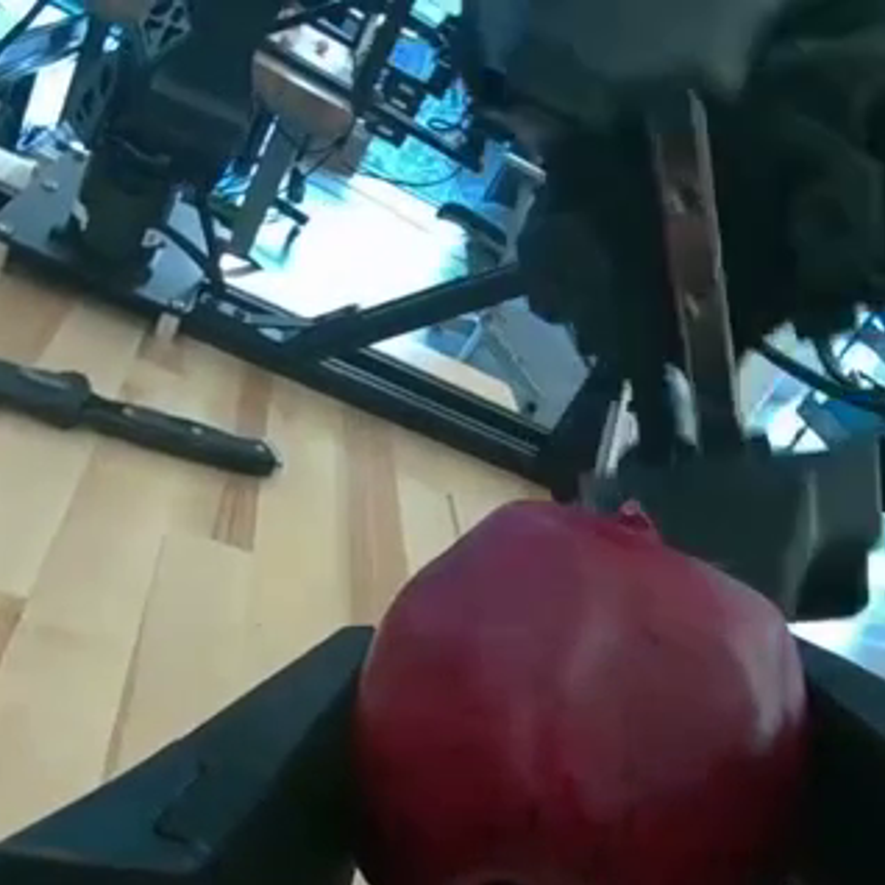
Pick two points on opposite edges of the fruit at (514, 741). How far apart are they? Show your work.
Real size ≈ 4.1 cm
Edge pixels: (357, 725), (802, 772)
Apparent size = sqrt((802 - 357)^2 + (772 - 725)^2) = 447 px
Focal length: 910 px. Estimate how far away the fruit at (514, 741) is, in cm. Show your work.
Distance = focal length * real size / apparent size = 910 * 4.1 / 447 = 8.3 cm
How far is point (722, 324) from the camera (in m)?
0.180
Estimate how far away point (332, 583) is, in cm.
46.8
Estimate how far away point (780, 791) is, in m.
0.082
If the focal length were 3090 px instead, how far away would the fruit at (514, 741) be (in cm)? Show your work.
Distance = focal length * real size / apparent size = 3090 * 4.1 / 447 = 28.3 cm
